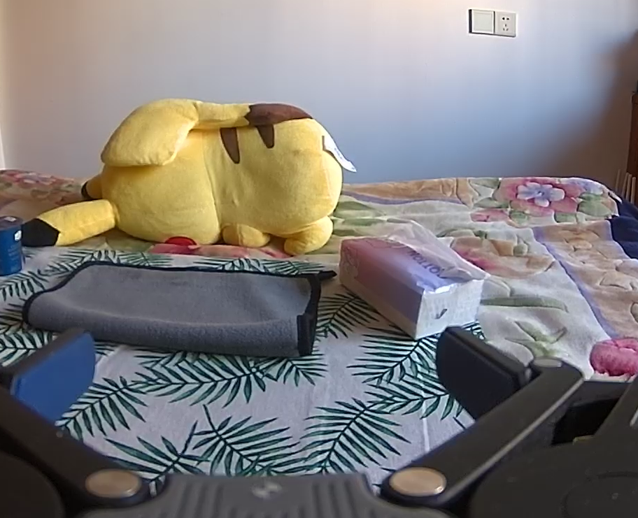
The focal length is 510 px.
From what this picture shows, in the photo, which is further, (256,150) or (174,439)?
(256,150)

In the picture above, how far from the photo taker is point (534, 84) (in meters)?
1.612

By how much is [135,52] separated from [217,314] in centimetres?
148.1

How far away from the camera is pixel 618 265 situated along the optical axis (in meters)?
0.711

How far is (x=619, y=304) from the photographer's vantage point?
602 millimetres

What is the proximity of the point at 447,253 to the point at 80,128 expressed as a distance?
1.677m

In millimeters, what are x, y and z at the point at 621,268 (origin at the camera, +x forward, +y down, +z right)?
(700, 25, 465)

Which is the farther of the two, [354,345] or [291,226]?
[291,226]

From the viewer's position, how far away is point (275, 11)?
1582 millimetres

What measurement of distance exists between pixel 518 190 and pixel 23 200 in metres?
0.978

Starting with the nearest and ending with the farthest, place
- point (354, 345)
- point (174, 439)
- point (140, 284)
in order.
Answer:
point (174, 439) < point (354, 345) < point (140, 284)

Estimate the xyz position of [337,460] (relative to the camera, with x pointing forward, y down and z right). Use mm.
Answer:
(342, 140, 15)

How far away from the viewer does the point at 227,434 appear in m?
0.362

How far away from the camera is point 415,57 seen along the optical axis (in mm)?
1613

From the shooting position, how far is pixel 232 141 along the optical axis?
0.762 m

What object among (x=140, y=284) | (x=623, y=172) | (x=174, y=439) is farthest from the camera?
(x=623, y=172)

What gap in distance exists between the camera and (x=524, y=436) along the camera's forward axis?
6.9cm

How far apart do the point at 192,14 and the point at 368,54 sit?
620 mm

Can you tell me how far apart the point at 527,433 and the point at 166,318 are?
0.460 metres

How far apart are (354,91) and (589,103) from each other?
0.858 m

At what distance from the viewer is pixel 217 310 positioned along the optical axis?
1.720 feet

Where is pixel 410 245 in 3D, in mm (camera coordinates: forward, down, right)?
(561, -14, 100)

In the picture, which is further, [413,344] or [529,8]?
[529,8]
